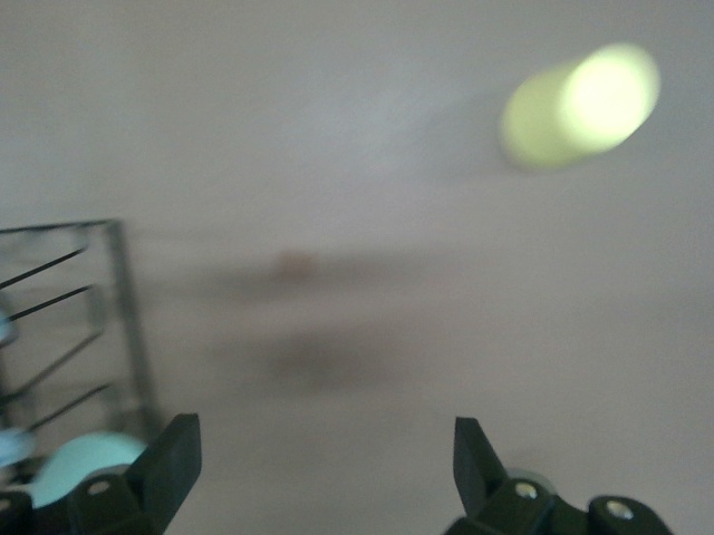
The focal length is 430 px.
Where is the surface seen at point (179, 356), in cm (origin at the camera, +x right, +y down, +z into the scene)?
(-15.8, 7.6, 37.6)

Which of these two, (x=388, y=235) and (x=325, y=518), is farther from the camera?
(x=325, y=518)

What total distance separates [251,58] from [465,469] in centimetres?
32.8

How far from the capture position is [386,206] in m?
0.36

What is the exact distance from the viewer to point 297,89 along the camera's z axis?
341 millimetres

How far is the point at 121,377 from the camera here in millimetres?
379

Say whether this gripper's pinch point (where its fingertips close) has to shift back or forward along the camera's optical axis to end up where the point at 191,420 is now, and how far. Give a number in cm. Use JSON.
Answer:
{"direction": "back", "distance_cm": 1.9}

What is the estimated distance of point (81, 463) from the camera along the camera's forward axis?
0.36m

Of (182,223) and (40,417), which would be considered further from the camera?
(40,417)

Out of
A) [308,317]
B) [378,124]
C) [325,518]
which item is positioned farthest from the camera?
[325,518]

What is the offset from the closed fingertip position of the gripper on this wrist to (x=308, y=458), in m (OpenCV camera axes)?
(-0.036, 0.114, 0.231)

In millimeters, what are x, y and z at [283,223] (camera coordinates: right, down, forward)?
(-63, -38, 358)

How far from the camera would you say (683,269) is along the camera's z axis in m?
0.37

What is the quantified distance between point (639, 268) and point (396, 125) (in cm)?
24.2

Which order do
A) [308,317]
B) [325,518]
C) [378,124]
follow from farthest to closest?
[325,518] > [308,317] > [378,124]

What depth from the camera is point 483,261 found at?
0.37m

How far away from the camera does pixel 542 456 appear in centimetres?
39.8

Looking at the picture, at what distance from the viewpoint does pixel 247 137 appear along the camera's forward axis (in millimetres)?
347

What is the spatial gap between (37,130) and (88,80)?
59 mm

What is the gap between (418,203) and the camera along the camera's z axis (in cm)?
35.8

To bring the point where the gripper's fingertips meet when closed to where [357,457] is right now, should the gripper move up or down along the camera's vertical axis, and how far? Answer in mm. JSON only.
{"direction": "down", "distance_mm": 114}

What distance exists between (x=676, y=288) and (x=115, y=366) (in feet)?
1.63

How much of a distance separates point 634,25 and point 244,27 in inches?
12.02

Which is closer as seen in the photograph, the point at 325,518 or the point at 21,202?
the point at 21,202

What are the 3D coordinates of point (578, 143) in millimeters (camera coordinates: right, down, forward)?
(152, -88, 298)

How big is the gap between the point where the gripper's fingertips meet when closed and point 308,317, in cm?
21.2

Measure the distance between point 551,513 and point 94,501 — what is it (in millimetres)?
107
